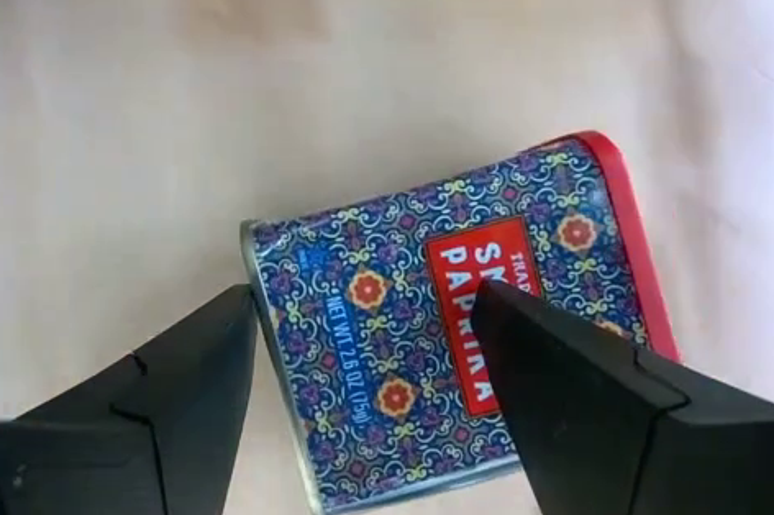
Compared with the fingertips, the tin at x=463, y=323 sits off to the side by 1.5 cm to the right.
